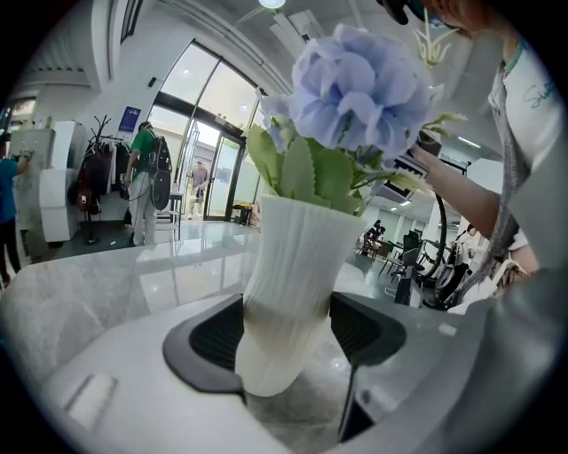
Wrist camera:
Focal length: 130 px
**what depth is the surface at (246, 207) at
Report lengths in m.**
3.91 meters

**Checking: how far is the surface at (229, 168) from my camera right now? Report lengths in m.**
3.37 meters

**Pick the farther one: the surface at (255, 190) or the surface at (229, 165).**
the surface at (255, 190)

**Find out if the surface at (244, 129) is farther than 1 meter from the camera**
yep

